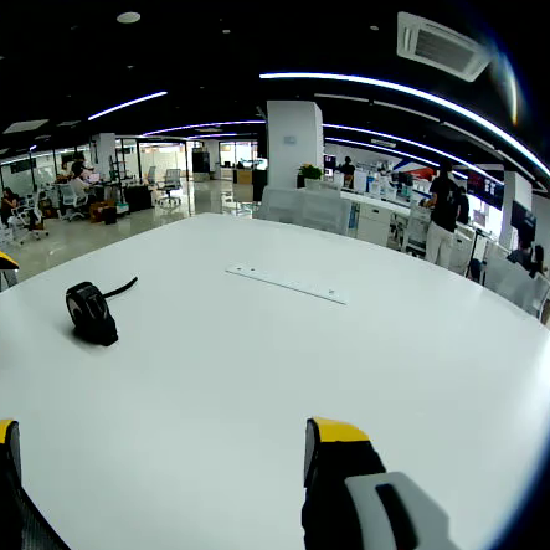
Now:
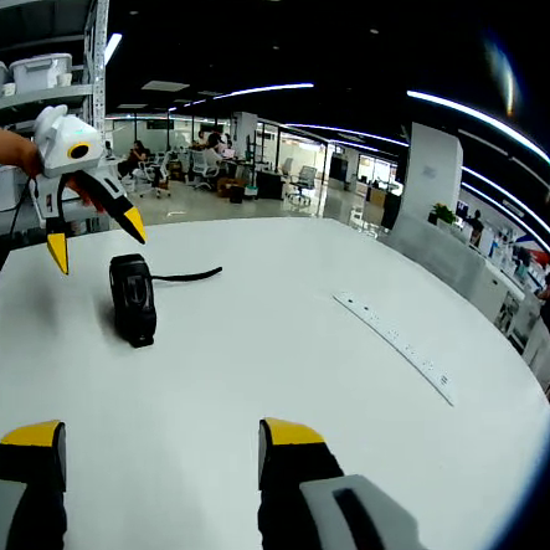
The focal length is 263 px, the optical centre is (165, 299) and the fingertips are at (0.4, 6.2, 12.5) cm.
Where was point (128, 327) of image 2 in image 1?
[97, 333]
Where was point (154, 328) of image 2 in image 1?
[115, 329]
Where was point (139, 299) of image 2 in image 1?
[102, 310]
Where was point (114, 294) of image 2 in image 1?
[75, 316]
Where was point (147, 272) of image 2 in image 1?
[98, 291]
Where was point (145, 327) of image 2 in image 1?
[111, 329]
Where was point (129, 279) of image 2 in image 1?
[91, 298]
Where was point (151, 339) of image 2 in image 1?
[116, 336]
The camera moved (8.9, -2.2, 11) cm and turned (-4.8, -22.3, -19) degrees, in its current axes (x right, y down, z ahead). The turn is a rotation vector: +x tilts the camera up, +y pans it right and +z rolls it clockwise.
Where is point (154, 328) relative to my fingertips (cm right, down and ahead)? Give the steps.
In image 1: (115, 329)
Lens distortion: small
Corrected for the turn = (115, 329) rotated by (4.8, 22.3, 19) degrees = (213, 306)
Shift in x = 213 - 154 = 59 px
Pixels from centre = 213 - 165 = 48 px
Depth = (focal length * move right - pixels from centre * move ahead) / shift = (263 * 8.9 - 48 * 11) / 59 = (2340.7 - 528) / 59 = 1812.7 / 59 = 30.7 cm
Right of the camera = (x - centre x) * depth / focal length = (154 - 165) * 30.7 / 263 = -1.3 cm
Down from the camera = (y - centre y) * depth / focal length = (328 - 299) * 30.7 / 263 = 3.4 cm
From the fingertips = (right, down, depth) - fingertips = (-1.3, 3.4, 30.7) - (0.4, 6.2, 12.5) = (-1.7, -2.8, 18.2) cm
Between the fingers? no
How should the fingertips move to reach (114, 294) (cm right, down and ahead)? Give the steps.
In image 1: (75, 316)
Lens distortion: small
Corrected for the turn = (75, 316) rotated by (4.8, 22.3, 19) degrees = (182, 282)
Shift in x = 182 - 114 = 68 px
Pixels from centre = 182 - 165 = 17 px
Depth = (focal length * move right - pixels from centre * move ahead) / shift = (263 * 8.9 - 17 * 11) / 68 = (2340.7 - 187) / 68 = 2153.7 / 68 = 31.7 cm
Right of the camera = (x - centre x) * depth / focal length = (114 - 165) * 31.7 / 263 = -6.1 cm
Down from the camera = (y - centre y) * depth / focal length = (294 - 299) * 31.7 / 263 = -0.6 cm
From the fingertips = (right, down, depth) - fingertips = (-6.1, -0.6, 31.7) - (0.4, 6.2, 12.5) = (-6.5, -6.8, 19.2) cm
Between the fingers? no
